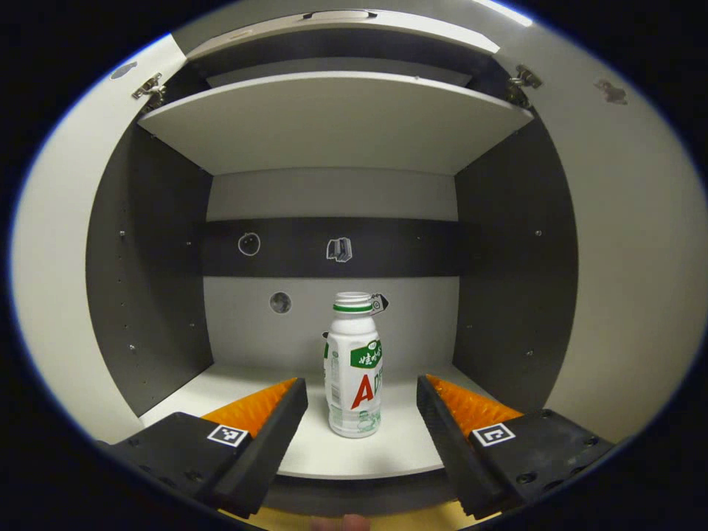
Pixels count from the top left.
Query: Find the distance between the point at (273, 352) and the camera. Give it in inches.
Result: Roughly 16.3 inches from the viewpoint.
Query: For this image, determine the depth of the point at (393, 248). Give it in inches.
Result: Maybe 16.7 inches.
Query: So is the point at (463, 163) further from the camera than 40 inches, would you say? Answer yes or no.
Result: no
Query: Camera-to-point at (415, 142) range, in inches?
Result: Somewhere near 12.4 inches.
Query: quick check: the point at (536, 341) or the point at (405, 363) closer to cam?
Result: The point at (536, 341) is in front.
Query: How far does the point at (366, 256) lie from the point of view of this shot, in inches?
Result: 16.6 inches or so.
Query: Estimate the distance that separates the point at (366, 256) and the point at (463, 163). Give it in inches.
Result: Looks like 10.8 inches.
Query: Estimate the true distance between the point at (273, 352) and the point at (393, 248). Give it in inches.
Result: Approximately 12.7 inches.
